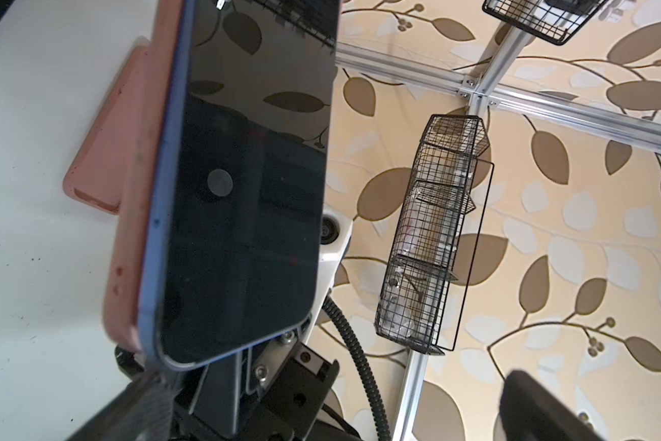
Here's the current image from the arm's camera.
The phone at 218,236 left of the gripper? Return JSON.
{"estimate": true}
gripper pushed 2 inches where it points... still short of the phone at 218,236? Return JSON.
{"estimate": false}
